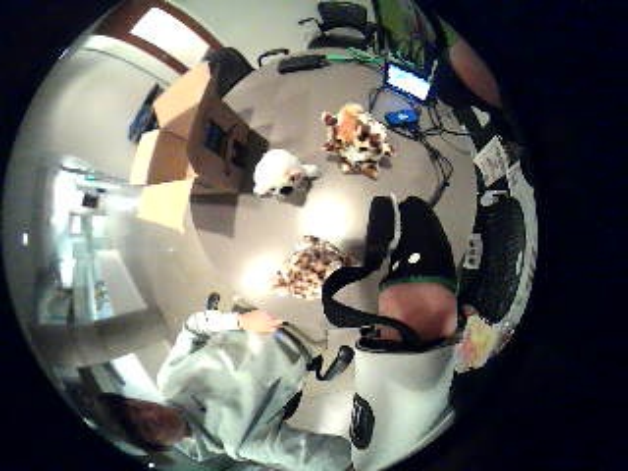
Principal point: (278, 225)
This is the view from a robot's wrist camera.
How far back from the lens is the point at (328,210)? ~312 millimetres
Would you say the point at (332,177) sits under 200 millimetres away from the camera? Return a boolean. False
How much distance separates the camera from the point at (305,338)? ~515 millimetres
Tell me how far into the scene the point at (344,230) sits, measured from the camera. ~297 millimetres
